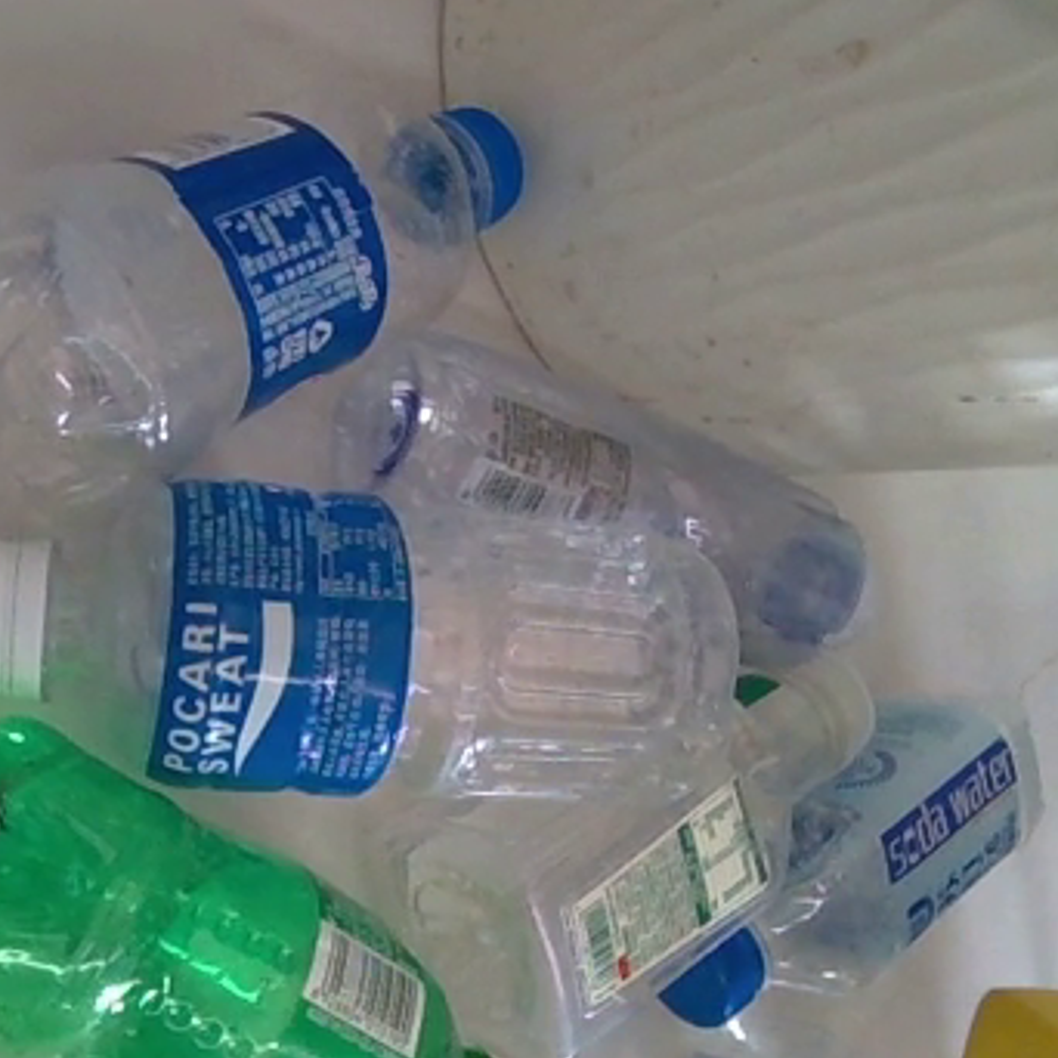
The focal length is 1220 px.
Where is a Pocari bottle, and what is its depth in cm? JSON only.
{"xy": [255, 635], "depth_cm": 22.2}
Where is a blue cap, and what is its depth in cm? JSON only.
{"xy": [728, 976], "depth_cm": 33.3}
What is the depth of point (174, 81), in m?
0.283
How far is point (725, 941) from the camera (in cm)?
33.2
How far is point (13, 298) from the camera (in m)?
0.204
